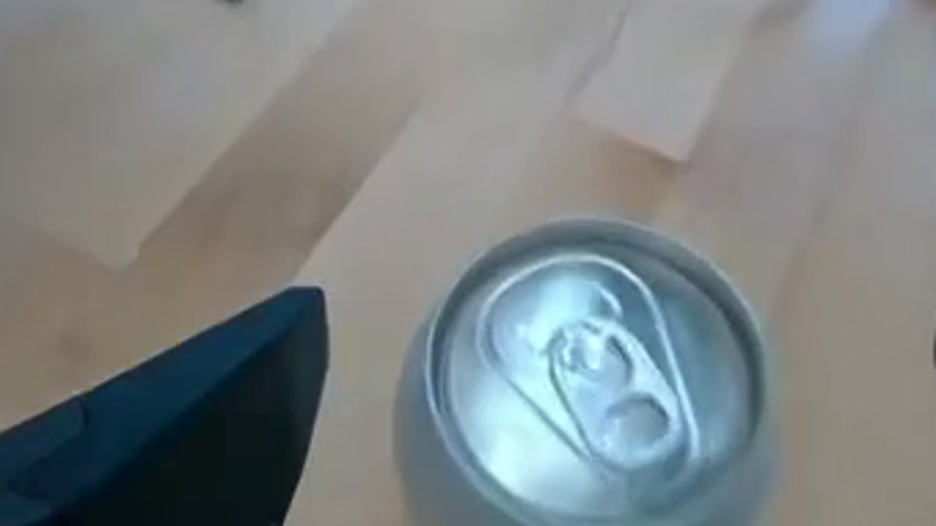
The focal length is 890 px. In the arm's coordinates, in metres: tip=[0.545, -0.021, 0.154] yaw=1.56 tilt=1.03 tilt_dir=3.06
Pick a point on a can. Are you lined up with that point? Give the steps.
Can: pixel (585, 447)
Going straight down, the gripper lands at: (581, 439)
Gap right in the picture: about 0.000 m
Gap up in the picture: about -0.001 m
Picture right, in the arm's axes = (cos(yaw), sin(yaw)) = (cos(1.56), sin(1.56)) = (0.011, 1.000)
Picture up, in the arm's axes = (-sin(yaw), cos(yaw)) = (-1.000, 0.011)
Move = gap right * picture right + gap up * picture up = 0.000 * (0.011, 1.000) + (-0.001) * (-1.000, 0.011) = (0.001, 0.000) m
Goal = tip + move = (0.545, -0.021) + (0.001, 0.000) = (0.546, -0.021) m
Length of the move = sqrt(0.001^2 + 0.000^2) = 0.001 m
Lined up (within 0.02 m)? 0.001 < 0.02, so yes
